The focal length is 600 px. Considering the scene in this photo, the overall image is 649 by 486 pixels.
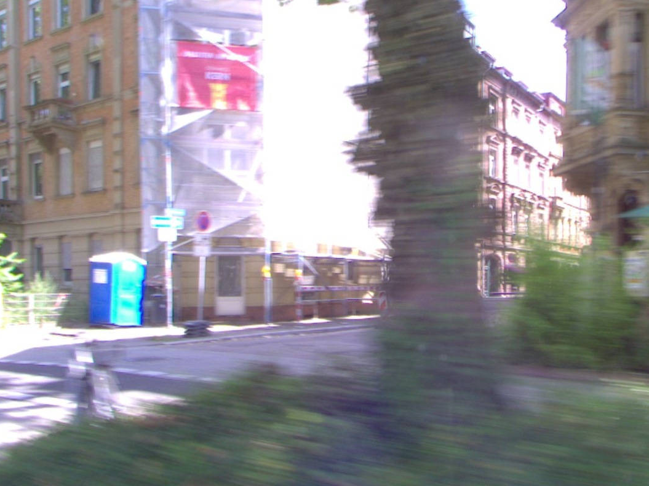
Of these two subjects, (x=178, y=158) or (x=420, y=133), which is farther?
(x=178, y=158)

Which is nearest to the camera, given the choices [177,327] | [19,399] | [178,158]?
[19,399]

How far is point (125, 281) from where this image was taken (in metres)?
19.7

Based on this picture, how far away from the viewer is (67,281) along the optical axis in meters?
28.2

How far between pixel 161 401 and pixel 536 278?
17.9 feet

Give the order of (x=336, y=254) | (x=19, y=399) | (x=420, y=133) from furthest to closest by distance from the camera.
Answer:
(x=336, y=254)
(x=19, y=399)
(x=420, y=133)

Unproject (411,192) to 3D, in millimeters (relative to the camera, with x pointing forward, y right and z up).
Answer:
(3083, 452, 251)

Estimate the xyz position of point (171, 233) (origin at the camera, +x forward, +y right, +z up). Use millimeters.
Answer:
(17129, -4068, 222)

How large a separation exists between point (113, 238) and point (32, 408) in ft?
62.5

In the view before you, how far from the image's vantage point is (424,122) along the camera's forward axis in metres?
3.15

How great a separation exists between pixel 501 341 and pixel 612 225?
1372 cm

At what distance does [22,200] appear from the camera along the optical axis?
30109 millimetres

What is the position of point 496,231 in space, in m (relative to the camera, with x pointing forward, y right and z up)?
(3.36, 0.98, 0.06)

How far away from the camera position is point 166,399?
316 inches

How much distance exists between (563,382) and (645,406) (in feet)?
5.34

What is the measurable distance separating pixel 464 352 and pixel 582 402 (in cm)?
480

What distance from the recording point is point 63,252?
92.8 feet

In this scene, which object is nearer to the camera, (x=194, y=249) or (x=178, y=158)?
(x=194, y=249)

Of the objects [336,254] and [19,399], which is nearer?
[19,399]

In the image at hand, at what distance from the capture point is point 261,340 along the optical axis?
1741 centimetres

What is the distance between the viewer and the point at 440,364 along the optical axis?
9.47ft

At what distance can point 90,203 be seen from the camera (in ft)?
88.2

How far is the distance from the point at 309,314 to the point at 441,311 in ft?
70.9
